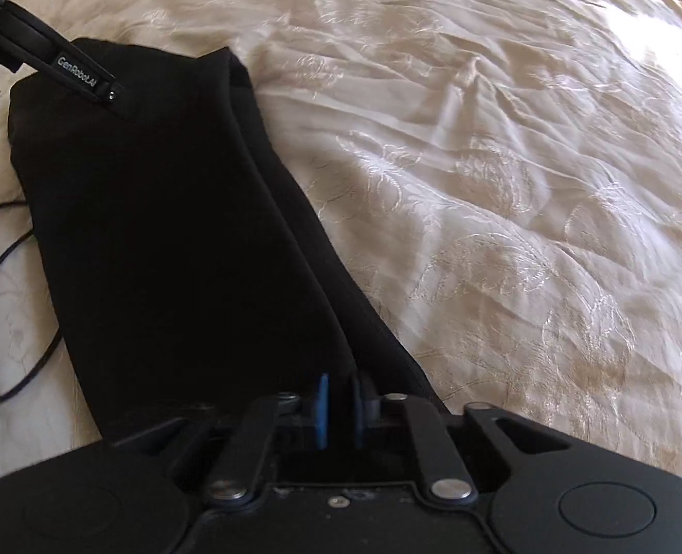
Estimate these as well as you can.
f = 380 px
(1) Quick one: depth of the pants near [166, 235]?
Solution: 177 millimeters
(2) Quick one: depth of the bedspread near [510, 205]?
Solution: 208 millimeters
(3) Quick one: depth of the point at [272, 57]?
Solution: 291 millimeters
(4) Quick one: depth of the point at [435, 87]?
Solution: 258 millimeters
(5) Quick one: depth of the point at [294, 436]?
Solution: 89 millimeters
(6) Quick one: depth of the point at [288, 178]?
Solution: 217 millimeters
